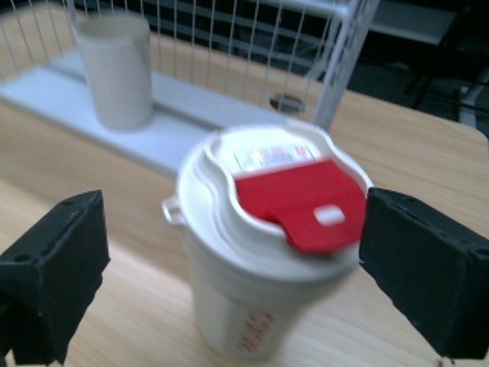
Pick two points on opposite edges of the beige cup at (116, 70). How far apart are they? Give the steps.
Real span ≈ 6.4 cm
Opposite edges: (84, 72), (150, 69)
Span in the image = sqrt((150 - 84)^2 + (72 - 69)^2) = 66 px
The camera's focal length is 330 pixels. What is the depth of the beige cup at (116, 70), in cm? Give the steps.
Distance from the camera = focal length * real span / span in the image = 330 * 6.4 / 66 = 32.0 cm
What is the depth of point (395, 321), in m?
0.254
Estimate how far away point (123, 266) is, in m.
0.276
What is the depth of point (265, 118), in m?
0.404
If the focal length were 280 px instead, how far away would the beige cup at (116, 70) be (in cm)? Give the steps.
Distance from the camera = focal length * real span / span in the image = 280 * 6.4 / 66 = 27.2 cm
